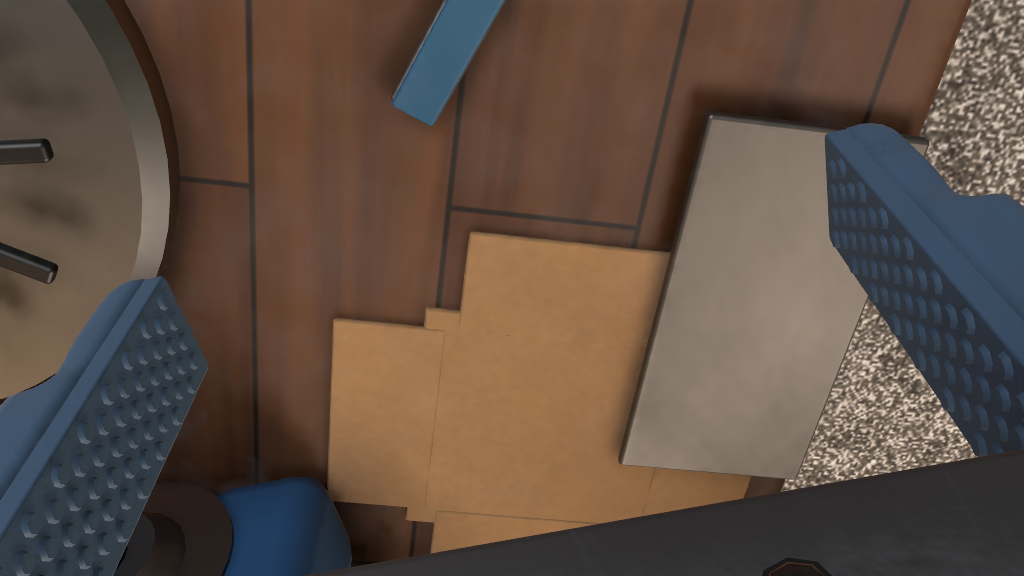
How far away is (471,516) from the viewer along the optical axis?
18.03 inches

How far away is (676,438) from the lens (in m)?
0.426

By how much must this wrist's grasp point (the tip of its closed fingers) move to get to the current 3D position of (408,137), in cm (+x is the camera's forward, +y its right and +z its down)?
(20.2, -3.8, -5.4)

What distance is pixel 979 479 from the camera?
61 millimetres

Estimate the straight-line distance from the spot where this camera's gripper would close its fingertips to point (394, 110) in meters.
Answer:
0.210

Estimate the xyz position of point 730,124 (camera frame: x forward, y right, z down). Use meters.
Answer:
(0.345, 0.084, -0.063)

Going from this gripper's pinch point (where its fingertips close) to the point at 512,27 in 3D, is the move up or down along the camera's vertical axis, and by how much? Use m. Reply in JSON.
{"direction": "up", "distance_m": 0.091}

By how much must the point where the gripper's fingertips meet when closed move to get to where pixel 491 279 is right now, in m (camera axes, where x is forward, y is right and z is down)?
(0.233, -0.006, 0.002)

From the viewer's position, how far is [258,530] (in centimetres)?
40.1

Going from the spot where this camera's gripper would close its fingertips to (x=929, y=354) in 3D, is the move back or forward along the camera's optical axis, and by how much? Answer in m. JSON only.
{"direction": "back", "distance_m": 0.038}

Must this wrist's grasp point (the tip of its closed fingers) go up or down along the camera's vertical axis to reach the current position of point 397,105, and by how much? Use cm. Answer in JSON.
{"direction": "up", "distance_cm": 6.4}

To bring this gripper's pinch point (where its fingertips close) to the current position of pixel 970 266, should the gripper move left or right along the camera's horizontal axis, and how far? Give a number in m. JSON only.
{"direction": "right", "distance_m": 0.056}

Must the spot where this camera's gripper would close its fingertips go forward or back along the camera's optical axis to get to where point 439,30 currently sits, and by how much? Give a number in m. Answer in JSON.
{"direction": "forward", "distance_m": 0.172}

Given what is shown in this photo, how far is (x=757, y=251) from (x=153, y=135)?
243 mm

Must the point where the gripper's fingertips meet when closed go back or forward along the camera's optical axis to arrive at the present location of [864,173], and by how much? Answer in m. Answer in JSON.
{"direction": "back", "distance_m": 0.025}

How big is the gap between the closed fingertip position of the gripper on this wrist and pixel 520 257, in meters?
0.228

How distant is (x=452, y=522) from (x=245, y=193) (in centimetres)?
20.1

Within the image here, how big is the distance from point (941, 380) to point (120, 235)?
12.45 inches

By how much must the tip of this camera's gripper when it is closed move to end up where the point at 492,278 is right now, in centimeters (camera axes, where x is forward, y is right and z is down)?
(23.3, -0.6, 0.1)

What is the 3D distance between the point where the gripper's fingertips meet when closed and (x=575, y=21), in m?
0.204
